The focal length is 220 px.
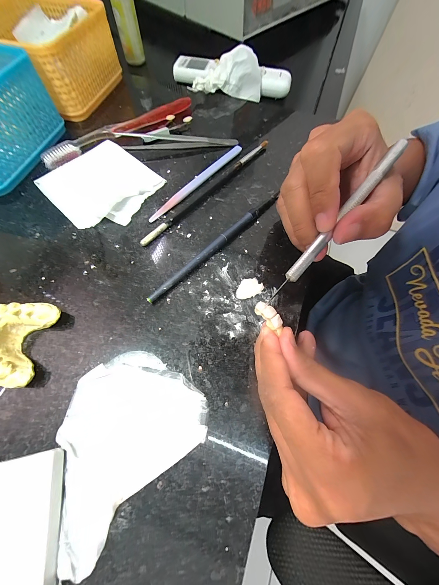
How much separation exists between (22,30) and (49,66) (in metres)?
0.123

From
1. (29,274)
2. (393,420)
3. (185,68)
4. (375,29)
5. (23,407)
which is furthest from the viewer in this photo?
(375,29)

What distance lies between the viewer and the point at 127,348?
15.7 centimetres

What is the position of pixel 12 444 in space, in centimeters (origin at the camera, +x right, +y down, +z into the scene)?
(-12.6, 9.2, 13.0)

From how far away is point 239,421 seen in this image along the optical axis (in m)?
0.140

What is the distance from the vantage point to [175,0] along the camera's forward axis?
1.323 feet

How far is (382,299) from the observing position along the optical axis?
0.897 ft

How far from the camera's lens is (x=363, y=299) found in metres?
0.297

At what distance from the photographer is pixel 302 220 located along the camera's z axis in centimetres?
14.2

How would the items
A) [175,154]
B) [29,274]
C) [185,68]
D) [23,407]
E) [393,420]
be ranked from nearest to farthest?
[393,420] → [23,407] → [29,274] → [175,154] → [185,68]

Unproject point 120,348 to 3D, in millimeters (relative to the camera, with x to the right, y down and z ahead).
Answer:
(-72, 41, 156)

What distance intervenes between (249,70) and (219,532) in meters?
0.473

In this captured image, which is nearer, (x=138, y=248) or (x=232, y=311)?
(x=232, y=311)

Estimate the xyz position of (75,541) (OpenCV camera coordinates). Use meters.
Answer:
(-0.075, 0.129, 0.110)

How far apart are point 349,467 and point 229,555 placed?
85 millimetres

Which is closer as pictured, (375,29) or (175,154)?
(175,154)

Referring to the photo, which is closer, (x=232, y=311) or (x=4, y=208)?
(x=232, y=311)

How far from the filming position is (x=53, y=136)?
24.2 centimetres

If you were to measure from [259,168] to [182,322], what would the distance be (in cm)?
19.2

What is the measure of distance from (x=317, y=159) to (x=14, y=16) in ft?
1.475

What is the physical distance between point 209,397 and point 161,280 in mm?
98

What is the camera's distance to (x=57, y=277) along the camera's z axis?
17.9 centimetres

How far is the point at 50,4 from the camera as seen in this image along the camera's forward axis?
0.265 meters
